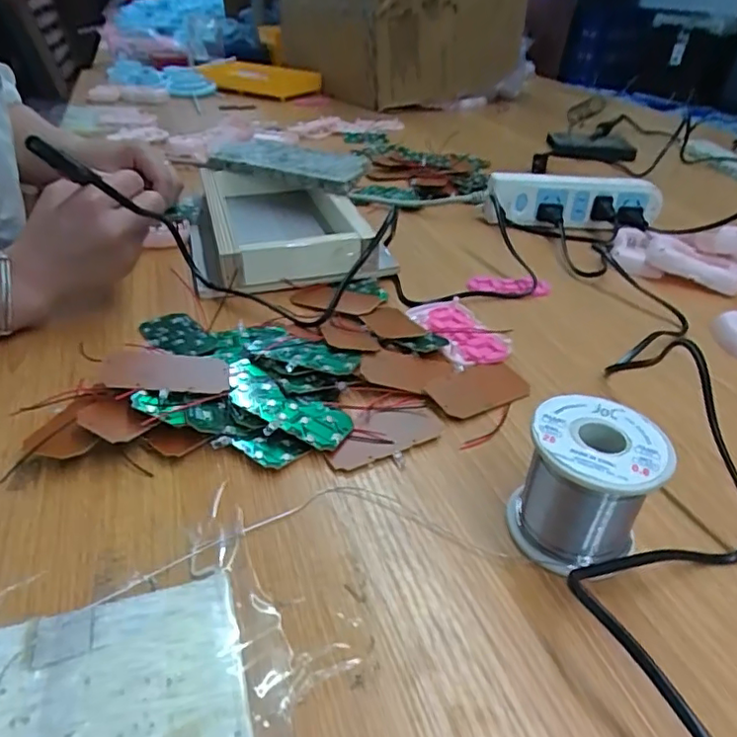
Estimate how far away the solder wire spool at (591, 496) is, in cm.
28.0
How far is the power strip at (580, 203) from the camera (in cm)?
64.5
